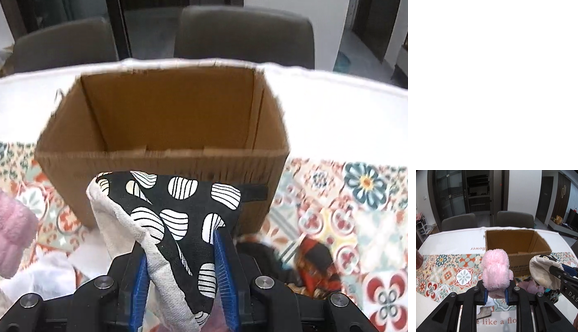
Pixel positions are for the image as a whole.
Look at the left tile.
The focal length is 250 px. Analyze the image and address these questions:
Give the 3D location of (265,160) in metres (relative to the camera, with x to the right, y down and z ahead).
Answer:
(0.049, -0.004, 0.198)

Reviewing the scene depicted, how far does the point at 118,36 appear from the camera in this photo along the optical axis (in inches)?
56.10

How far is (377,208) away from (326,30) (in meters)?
1.271

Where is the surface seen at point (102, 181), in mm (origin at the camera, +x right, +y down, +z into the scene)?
(-55, 9, 132)

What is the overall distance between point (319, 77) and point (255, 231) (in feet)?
1.451

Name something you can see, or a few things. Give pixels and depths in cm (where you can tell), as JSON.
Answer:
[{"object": "open cardboard box", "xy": [163, 148]}, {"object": "white cloth", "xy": [44, 276], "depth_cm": 25.5}]

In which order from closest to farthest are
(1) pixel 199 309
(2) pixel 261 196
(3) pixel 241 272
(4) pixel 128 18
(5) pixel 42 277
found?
(3) pixel 241 272
(1) pixel 199 309
(2) pixel 261 196
(5) pixel 42 277
(4) pixel 128 18

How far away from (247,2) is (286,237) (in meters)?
1.265

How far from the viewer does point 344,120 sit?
0.457 meters

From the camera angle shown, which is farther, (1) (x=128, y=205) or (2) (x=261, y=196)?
(2) (x=261, y=196)

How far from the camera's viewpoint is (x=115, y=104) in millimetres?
327

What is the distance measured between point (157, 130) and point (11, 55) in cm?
175.9

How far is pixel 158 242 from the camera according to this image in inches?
4.51

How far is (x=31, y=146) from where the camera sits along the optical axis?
42.3cm

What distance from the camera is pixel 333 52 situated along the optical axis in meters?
1.284

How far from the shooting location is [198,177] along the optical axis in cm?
21.3

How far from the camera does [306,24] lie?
558mm

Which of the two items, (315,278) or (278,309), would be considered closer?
(278,309)
